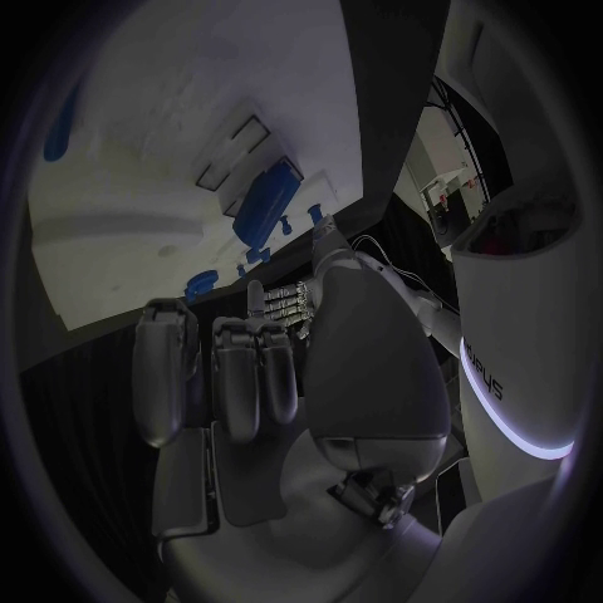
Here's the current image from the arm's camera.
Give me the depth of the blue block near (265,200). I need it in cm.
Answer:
11.5 cm
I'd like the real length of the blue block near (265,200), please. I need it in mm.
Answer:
62 mm
